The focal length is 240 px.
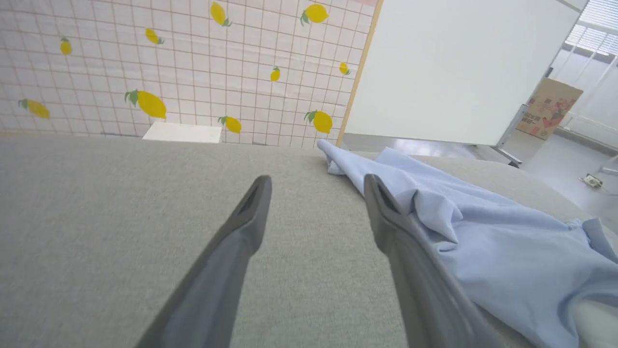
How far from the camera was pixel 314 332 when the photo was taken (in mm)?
173

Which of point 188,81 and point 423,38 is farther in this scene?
point 423,38

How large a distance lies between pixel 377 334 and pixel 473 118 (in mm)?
1481

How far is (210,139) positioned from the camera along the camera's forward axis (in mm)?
788

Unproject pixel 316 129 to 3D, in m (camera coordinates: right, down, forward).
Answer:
(0.033, -0.142, 0.948)

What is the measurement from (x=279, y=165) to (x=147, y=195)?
0.549 feet

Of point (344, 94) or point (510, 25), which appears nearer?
point (344, 94)

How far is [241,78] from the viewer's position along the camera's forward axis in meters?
0.781

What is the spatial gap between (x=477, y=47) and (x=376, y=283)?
1.293 m

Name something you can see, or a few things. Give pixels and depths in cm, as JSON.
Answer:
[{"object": "garment", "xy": [482, 232], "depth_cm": 26.3}, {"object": "lemon-patterned tiled wall", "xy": [169, 67], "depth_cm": 71.8}]

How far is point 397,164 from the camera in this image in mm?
397

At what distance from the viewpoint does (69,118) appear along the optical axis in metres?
0.740

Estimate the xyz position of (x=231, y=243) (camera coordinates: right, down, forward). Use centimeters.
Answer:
(-2.5, 2.6, 7.7)

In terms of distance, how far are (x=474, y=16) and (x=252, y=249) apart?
133.5 centimetres

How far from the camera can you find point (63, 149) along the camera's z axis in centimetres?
29.8

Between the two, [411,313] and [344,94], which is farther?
[344,94]

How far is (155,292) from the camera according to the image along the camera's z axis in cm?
17.5

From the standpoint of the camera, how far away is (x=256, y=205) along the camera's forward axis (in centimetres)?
9.1
